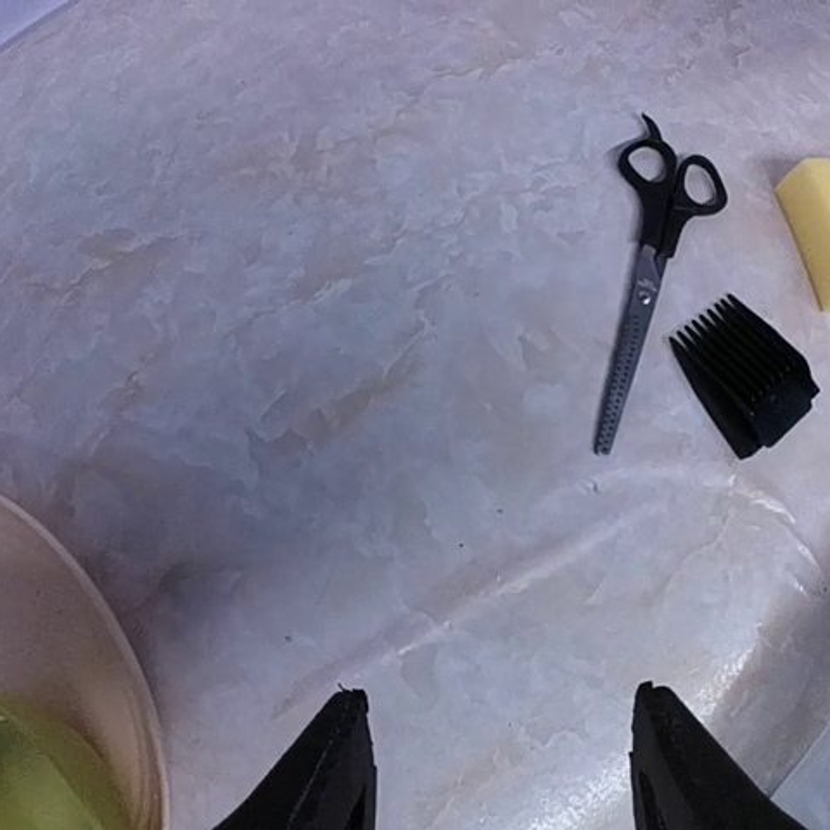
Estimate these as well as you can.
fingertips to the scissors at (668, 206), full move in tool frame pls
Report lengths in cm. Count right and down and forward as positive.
[+7.8, -5.9, +21.0]

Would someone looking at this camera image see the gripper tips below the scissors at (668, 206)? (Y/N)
Y

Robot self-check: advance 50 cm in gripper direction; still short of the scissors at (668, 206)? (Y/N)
N

